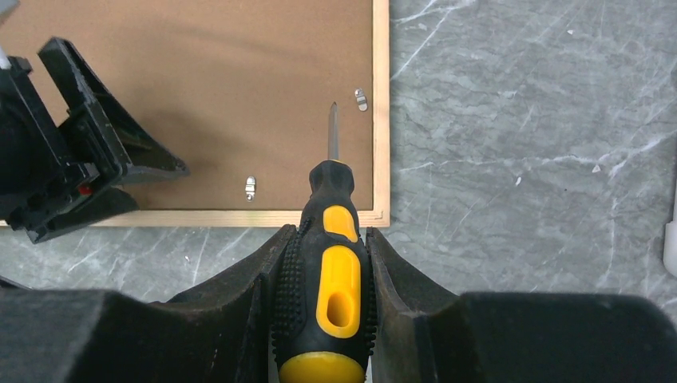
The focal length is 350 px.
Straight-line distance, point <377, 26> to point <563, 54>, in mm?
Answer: 181 mm
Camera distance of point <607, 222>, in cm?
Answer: 32.1 cm
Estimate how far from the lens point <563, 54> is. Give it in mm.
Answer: 329 mm
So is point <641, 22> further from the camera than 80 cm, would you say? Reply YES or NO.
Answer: NO
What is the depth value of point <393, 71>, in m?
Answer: 0.336 m
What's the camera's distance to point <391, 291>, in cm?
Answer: 7.9 cm
